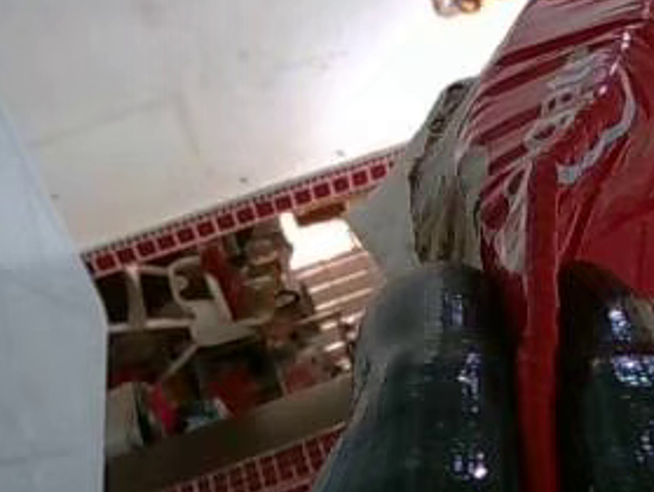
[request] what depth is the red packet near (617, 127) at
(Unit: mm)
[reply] 109 mm
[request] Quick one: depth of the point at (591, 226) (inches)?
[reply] 4.3 in
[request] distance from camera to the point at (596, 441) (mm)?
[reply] 65 mm
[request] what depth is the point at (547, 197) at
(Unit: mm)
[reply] 92 mm
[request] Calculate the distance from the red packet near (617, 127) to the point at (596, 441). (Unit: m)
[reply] 0.054 m
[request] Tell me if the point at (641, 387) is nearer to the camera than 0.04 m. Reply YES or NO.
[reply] NO
